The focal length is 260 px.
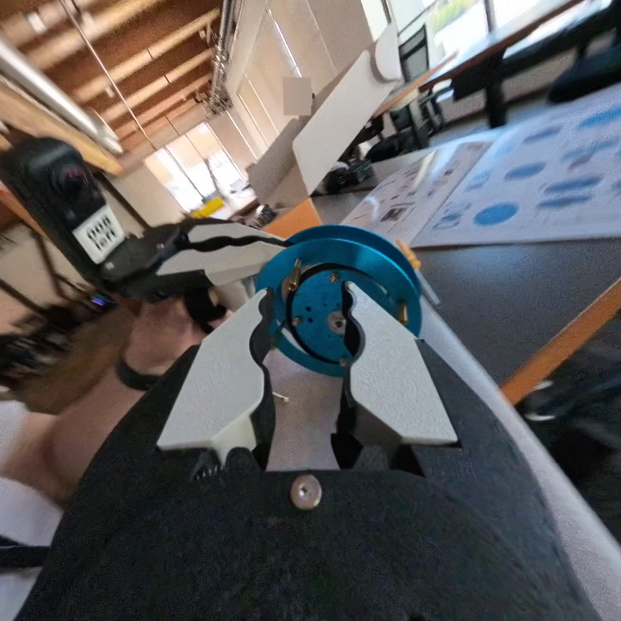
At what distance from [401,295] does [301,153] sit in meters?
0.40

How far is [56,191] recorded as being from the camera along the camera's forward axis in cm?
16.4

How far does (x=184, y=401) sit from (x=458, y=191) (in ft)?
1.37

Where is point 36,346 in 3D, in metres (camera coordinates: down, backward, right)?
(0.651, -4.705, -4.950)

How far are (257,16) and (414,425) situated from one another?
7.04m

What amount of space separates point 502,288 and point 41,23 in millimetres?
4859

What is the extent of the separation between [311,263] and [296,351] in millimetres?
81

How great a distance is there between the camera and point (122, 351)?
0.26 meters

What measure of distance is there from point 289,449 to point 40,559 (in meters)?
0.19

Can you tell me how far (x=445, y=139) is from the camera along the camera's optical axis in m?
3.07

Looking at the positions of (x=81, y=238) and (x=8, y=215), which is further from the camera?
(x=8, y=215)

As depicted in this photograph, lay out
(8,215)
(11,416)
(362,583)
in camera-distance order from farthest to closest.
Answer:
1. (8,215)
2. (11,416)
3. (362,583)

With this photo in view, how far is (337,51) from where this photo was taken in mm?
3785

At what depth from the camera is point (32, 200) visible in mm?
158

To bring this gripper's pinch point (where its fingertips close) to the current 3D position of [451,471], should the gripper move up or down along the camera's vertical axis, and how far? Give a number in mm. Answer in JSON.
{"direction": "down", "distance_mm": 48}

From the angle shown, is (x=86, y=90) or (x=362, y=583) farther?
(x=86, y=90)

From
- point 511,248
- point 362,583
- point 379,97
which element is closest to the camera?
point 362,583

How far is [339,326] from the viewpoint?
193 mm

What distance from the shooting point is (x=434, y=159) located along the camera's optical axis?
0.47m

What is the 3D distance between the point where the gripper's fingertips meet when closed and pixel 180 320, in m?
0.13

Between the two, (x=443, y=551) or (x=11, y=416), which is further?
(x=11, y=416)

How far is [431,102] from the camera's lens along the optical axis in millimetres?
1929

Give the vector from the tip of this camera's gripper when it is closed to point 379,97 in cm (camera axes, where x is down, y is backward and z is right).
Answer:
(-38.4, -33.3, 13.0)

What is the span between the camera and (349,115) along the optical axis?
1.544ft

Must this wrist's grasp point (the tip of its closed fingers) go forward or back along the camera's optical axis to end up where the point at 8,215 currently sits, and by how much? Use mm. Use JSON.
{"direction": "forward", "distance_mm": 4655}

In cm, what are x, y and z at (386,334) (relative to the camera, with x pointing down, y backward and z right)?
(0.9, -9.7, 2.9)

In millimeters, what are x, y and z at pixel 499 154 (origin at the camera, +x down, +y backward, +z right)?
(-223, -371, 269)
